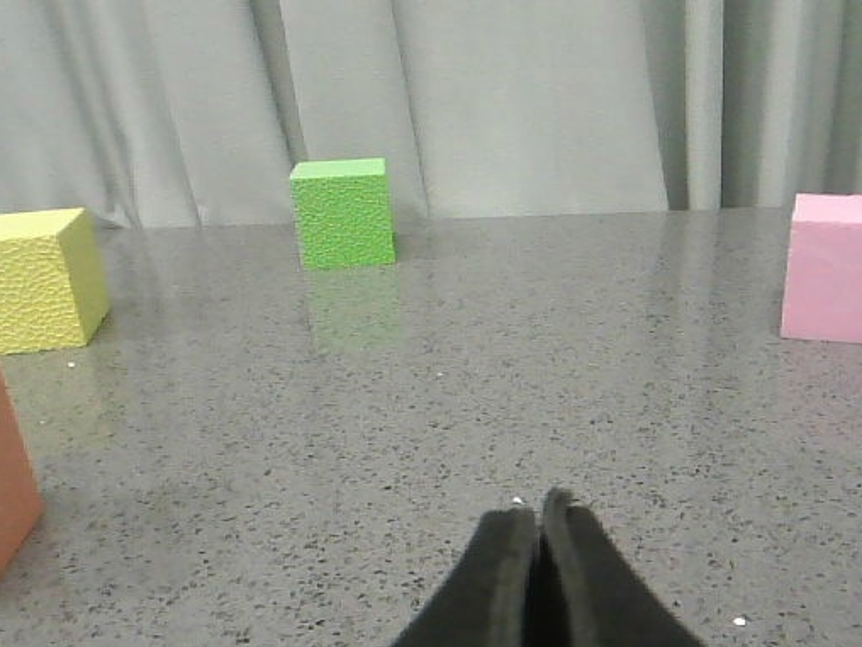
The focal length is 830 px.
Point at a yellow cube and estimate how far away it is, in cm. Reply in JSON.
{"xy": [50, 296], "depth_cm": 42.7}
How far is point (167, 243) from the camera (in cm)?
64.4
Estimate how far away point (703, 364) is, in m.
0.391
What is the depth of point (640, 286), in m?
0.505
